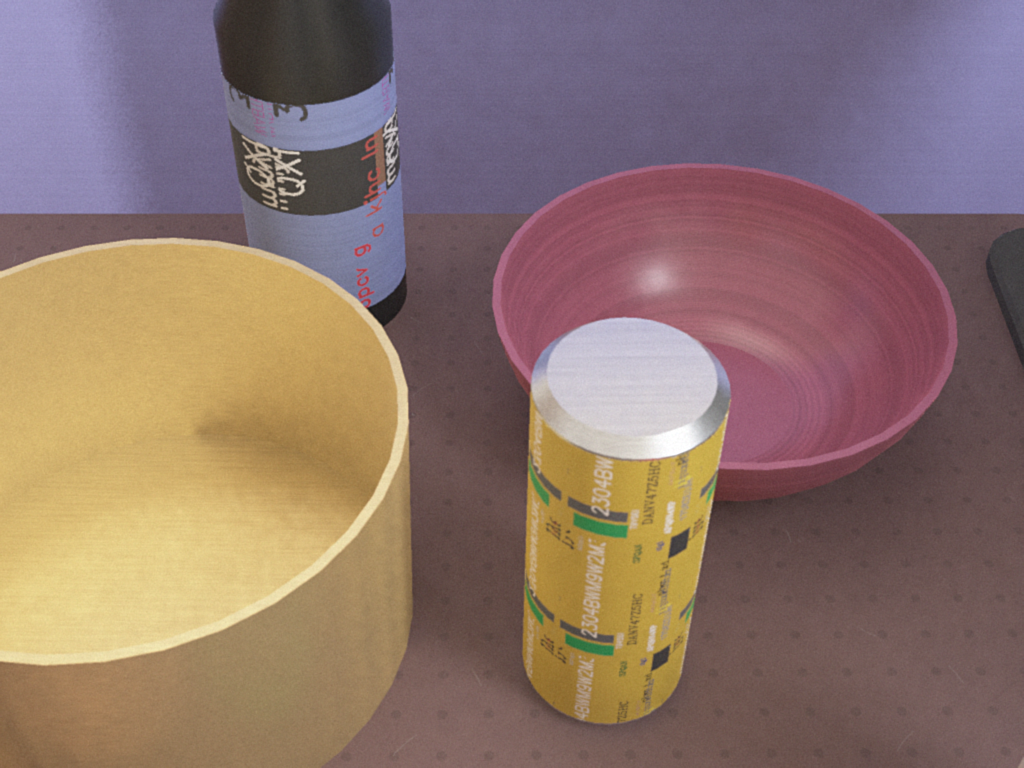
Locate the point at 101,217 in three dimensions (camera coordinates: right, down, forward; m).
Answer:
(-0.189, -0.077, 0.614)

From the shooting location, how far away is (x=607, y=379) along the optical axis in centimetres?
35.1

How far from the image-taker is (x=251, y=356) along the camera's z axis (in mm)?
481

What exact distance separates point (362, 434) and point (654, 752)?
5.76 inches

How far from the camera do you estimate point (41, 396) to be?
0.474 metres

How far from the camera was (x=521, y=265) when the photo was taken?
1.699 ft

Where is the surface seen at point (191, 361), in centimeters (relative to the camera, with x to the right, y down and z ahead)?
(-11.7, -0.8, 48.7)

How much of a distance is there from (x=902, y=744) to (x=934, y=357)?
0.463 ft

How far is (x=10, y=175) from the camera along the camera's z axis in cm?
85.5

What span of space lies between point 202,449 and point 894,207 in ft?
1.798

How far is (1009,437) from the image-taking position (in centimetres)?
52.2

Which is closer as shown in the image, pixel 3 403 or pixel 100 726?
pixel 100 726

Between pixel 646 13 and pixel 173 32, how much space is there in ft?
0.913

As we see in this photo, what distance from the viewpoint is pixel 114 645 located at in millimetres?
444

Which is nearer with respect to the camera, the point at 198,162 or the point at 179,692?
the point at 179,692

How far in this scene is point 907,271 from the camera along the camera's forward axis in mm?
515

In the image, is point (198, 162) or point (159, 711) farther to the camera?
point (198, 162)
